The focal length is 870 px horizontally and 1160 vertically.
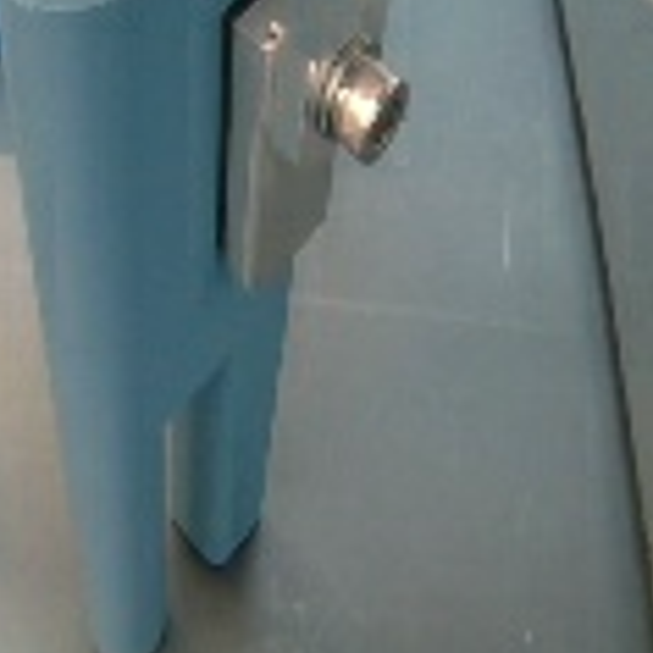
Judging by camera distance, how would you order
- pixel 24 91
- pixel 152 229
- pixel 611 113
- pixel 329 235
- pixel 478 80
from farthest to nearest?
pixel 478 80 → pixel 611 113 → pixel 329 235 → pixel 152 229 → pixel 24 91

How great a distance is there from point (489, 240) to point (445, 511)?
0.259 ft

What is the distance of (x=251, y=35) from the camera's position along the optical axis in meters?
0.127

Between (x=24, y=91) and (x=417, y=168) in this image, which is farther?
(x=417, y=168)

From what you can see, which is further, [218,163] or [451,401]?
[451,401]

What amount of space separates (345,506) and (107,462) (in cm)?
9.2

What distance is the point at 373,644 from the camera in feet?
0.736

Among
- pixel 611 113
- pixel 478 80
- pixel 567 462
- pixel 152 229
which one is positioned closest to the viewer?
pixel 152 229

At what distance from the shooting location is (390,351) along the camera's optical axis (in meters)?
0.268

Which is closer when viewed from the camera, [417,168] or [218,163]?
[218,163]

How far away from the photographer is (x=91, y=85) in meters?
0.114

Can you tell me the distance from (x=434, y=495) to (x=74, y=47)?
0.163 metres

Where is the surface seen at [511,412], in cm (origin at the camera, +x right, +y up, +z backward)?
(5.3, -1.9, -26.4)

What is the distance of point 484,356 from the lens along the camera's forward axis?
0.271 metres

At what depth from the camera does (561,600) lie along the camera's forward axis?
239 millimetres

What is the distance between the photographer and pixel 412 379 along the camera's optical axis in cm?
26.4

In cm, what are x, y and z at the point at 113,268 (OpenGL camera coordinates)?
(-3.4, 0.7, -13.5)

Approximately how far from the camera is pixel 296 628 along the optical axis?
22.3 centimetres

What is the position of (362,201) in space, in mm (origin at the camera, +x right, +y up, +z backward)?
(11, 31, -294)

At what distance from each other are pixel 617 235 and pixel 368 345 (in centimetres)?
8.3

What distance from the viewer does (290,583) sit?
22.8 centimetres

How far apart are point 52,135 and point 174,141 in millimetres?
20

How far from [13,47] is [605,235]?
22.0cm
